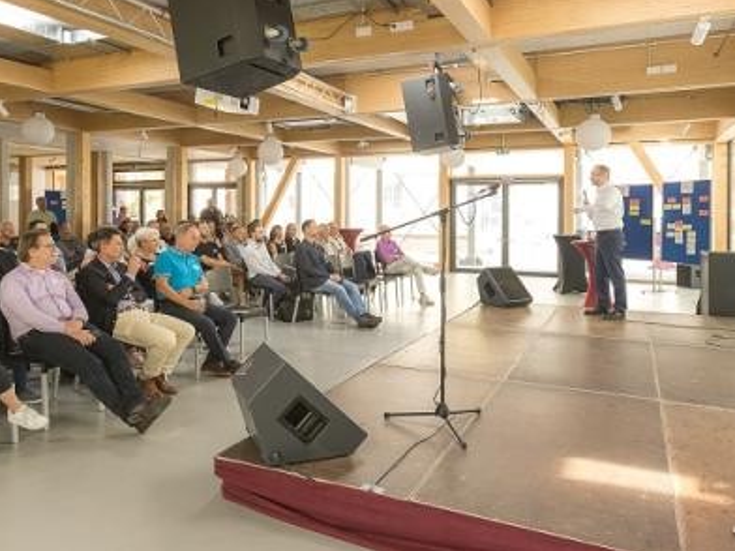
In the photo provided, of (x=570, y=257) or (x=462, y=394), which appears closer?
(x=462, y=394)

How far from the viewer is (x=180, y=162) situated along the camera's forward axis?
1154 cm

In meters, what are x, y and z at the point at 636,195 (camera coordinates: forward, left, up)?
(10.92, -4.08, 1.21)

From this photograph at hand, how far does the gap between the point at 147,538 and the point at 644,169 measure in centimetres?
1169

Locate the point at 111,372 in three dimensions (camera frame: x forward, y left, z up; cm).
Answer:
(372, 141, -53)

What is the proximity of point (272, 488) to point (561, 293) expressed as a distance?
799 centimetres

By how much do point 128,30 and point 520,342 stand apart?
3.54 metres

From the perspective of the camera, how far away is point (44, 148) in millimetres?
12341

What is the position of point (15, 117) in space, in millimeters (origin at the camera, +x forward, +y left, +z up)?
(8265, 4340, 1957)

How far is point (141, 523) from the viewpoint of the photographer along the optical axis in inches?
97.8

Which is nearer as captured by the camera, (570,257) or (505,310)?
(505,310)

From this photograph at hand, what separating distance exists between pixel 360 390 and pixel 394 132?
6978mm

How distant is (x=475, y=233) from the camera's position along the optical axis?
14.3 meters

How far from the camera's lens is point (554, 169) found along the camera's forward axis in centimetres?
1312

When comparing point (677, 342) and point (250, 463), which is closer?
point (250, 463)

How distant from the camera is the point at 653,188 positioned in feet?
35.3

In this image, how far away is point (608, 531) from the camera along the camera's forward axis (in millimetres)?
2188

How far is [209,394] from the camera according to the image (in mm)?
4321

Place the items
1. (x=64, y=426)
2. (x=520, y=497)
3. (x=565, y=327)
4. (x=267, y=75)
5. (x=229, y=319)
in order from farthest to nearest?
1. (x=565, y=327)
2. (x=229, y=319)
3. (x=64, y=426)
4. (x=267, y=75)
5. (x=520, y=497)

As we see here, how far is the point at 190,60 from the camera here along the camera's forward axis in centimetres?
292

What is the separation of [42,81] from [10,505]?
4944mm

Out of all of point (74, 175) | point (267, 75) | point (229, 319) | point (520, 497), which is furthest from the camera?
point (74, 175)

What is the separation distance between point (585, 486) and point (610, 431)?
705 mm
